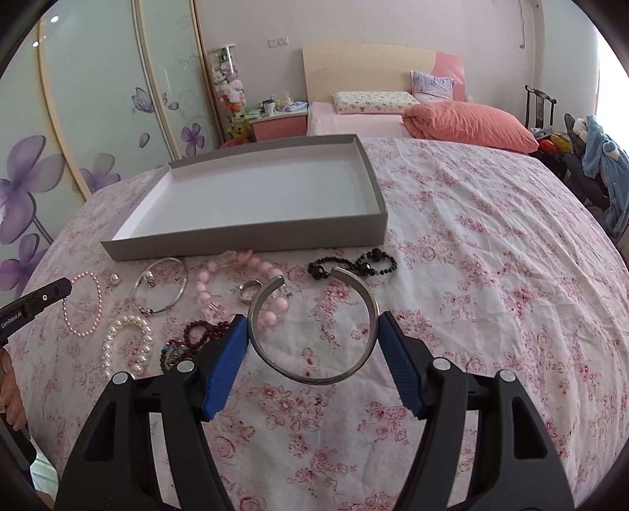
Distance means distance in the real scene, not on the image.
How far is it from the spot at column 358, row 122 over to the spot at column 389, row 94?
roughly 60.2 centimetres

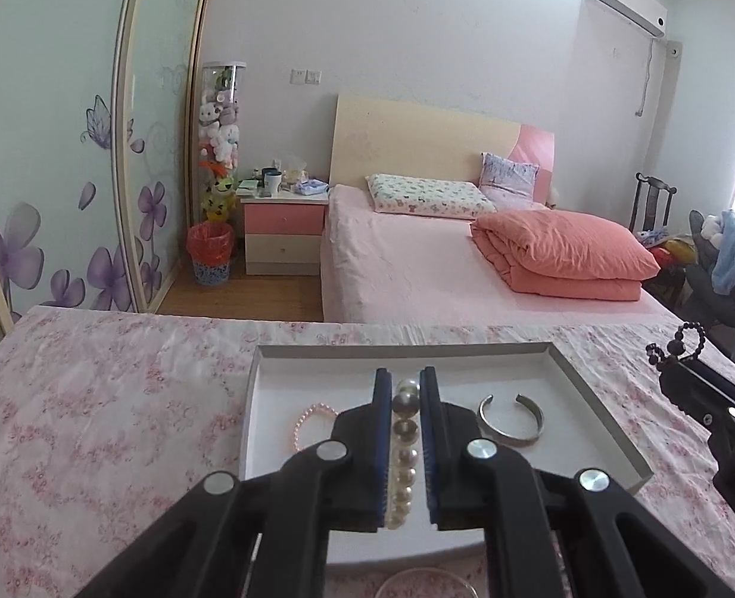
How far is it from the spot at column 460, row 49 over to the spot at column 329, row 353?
roughly 222.0 centimetres

